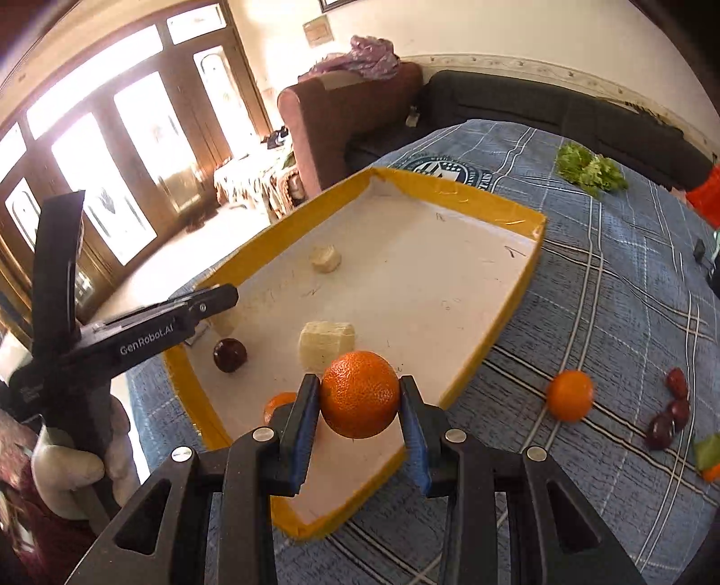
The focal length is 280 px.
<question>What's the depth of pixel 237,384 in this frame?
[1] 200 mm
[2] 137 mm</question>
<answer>1</answer>
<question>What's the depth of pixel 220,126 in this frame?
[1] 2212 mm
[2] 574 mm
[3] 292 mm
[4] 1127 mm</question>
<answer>1</answer>
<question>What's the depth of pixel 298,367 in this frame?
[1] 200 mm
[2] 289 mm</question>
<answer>1</answer>
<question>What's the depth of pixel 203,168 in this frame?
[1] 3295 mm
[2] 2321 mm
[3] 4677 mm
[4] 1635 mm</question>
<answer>2</answer>
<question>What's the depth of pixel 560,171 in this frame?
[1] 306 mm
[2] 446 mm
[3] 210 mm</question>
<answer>1</answer>
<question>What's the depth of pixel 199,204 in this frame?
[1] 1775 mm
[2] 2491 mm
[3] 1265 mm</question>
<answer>2</answer>
